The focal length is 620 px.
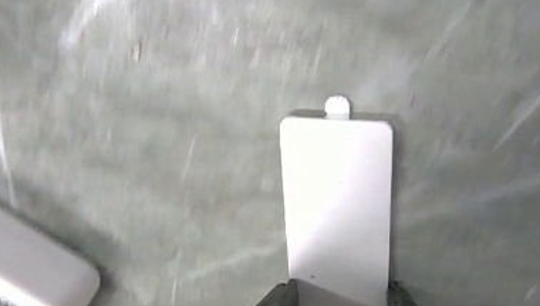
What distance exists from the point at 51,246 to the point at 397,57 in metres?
0.10

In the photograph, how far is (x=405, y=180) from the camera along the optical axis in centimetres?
13.3

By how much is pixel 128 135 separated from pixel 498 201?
84mm

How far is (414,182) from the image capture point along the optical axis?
0.13 m

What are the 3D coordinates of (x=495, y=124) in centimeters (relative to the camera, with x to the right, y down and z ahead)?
(4.6, -0.6, 12.2)

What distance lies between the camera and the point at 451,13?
11.6 cm

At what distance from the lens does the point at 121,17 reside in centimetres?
13.5

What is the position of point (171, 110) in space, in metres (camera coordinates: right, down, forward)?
(-0.021, -0.009, 0.141)

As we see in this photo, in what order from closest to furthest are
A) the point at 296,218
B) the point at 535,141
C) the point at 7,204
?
the point at 535,141 → the point at 296,218 → the point at 7,204

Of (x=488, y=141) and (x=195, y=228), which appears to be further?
(x=195, y=228)

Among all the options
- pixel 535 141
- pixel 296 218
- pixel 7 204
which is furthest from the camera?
pixel 7 204

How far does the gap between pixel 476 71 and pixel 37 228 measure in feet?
0.38

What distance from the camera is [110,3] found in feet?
0.44

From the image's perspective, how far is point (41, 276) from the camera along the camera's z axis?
15.1cm

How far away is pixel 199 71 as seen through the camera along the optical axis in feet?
0.44

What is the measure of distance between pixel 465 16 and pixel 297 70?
1.38 inches

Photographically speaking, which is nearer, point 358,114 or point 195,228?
point 358,114

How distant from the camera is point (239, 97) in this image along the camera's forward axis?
0.443 ft

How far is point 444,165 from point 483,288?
3.3cm

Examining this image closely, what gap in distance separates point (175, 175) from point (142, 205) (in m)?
0.01

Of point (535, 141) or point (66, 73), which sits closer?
point (535, 141)

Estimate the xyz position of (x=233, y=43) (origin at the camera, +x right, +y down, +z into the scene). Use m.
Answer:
(-0.007, -0.022, 0.130)

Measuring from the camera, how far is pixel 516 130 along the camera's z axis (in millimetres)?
121
